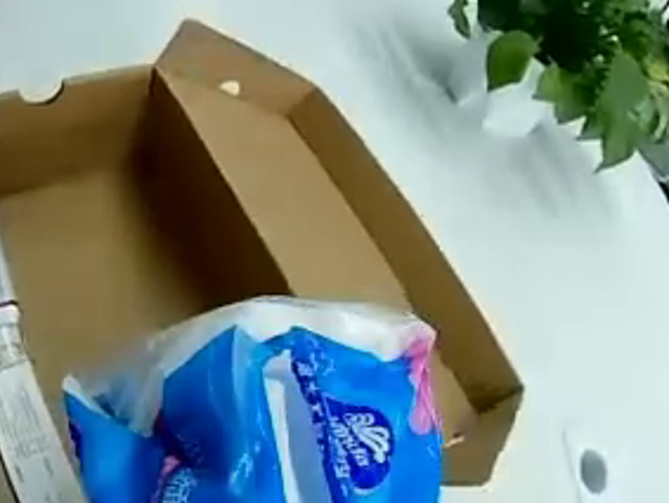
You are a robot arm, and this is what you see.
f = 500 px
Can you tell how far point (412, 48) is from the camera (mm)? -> 683 mm
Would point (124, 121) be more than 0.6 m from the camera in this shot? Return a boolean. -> false
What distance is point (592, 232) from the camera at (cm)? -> 59.1 cm
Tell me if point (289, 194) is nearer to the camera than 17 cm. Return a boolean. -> false
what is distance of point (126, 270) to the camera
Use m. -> 0.299 m
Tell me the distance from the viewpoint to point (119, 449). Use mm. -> 87 mm
